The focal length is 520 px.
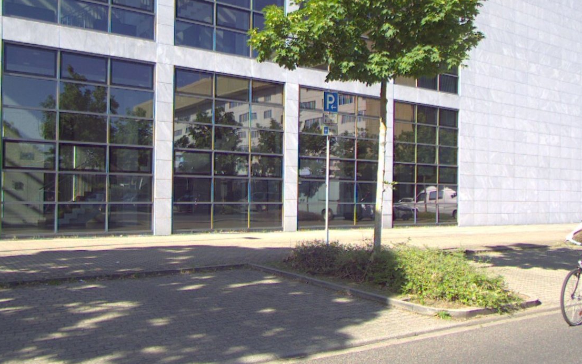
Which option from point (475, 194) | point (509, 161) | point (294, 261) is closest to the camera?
point (294, 261)

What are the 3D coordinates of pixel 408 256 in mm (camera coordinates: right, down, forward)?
(1816, 1133, 8580)

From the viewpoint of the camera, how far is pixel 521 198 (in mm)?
29592

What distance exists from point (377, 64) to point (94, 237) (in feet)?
28.8

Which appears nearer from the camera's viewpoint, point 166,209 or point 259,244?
point 259,244

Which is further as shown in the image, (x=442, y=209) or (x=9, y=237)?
(x=442, y=209)

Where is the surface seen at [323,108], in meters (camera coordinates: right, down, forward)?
(0.64, -1.48, 11.19)

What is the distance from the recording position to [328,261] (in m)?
9.66

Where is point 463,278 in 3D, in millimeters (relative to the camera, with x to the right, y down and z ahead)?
(2387, 1310, 7762)

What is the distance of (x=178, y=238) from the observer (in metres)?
13.5

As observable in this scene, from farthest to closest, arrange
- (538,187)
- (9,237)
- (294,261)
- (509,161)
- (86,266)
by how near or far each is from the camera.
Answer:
(538,187), (509,161), (9,237), (294,261), (86,266)

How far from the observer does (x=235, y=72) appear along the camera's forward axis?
18.1 meters

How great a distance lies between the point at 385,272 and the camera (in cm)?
841

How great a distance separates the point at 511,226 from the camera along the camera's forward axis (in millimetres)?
24123

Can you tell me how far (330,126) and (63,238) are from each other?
7.38 m

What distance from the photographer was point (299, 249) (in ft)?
33.1

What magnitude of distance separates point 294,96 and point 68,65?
10.9 meters

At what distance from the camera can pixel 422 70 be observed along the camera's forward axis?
9159 millimetres

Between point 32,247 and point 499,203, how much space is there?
78.3 feet

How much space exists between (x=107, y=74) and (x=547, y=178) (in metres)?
25.7

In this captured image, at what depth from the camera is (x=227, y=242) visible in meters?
13.3

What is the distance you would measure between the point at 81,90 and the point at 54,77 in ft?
31.6

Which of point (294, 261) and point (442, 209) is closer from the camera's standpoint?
point (294, 261)
